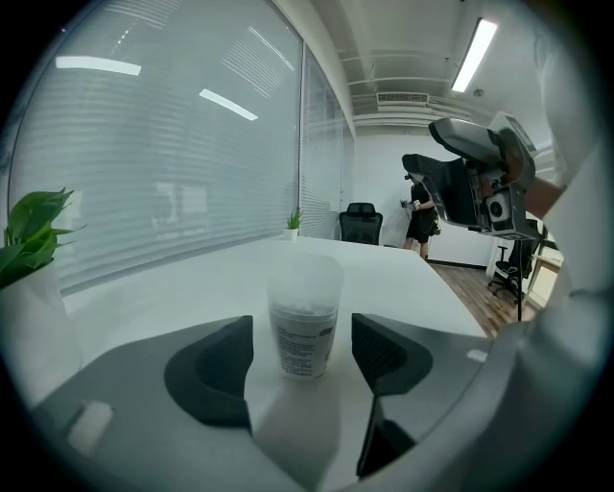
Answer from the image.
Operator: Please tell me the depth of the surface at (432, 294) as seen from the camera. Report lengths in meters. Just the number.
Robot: 0.188
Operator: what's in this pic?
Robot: A wrist or handheld camera view of a gripper around a translucent cup-like container on a white table in an office-like room.
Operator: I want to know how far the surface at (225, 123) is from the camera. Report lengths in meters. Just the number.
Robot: 0.353
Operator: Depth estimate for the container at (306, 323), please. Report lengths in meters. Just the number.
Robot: 0.070
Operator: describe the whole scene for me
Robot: A gripper with dark finger pads is positioned around a translucent container on a long white table. Potted plants sit along the left side by glass panels with blinds, and a black office chair is at the far end. Someone in dark clothes stands in the background, and another gripper-like device is visible on the right.
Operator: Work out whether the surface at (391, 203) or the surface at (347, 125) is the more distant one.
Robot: surface at (391, 203)
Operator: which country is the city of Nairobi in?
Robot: Kenya
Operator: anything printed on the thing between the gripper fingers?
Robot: Yes, it has lines of small dark text on its lower part.
